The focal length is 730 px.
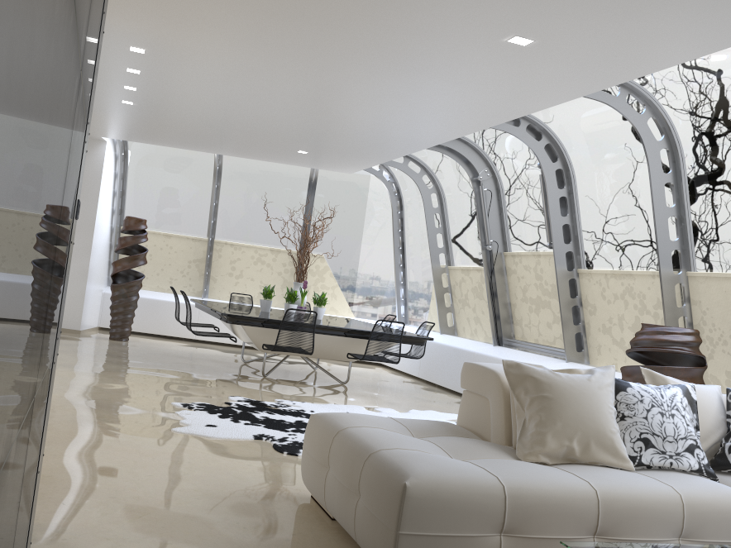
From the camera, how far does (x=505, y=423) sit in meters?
3.91

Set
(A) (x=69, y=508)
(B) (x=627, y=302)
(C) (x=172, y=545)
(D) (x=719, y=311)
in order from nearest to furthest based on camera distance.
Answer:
1. (C) (x=172, y=545)
2. (A) (x=69, y=508)
3. (D) (x=719, y=311)
4. (B) (x=627, y=302)

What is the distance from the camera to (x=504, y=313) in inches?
369

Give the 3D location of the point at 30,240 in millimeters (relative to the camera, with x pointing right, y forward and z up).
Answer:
(-490, 1059, 48)

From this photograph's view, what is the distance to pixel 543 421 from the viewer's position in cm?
359

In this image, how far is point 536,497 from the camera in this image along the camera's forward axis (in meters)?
3.05

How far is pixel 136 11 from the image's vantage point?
508 cm

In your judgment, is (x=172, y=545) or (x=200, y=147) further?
(x=200, y=147)

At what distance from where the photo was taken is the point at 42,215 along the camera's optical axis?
1.21m

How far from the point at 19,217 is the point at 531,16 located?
398 centimetres

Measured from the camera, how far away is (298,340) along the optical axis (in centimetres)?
765

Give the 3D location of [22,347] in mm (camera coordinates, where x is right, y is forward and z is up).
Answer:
(-562, 1186, -121)

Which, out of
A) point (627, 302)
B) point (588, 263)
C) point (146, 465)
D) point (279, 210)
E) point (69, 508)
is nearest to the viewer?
point (69, 508)

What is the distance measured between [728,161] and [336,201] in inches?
278

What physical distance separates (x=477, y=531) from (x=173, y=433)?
285 cm

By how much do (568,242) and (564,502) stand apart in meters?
5.31

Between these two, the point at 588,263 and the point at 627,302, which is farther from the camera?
the point at 588,263

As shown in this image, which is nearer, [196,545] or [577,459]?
[196,545]

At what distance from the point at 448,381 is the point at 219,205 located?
4.89 meters

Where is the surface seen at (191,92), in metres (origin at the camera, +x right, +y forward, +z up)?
(-1.72, 7.22, 1.79)

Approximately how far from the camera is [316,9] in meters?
4.64

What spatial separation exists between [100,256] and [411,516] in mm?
9626

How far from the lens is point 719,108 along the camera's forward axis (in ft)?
19.3
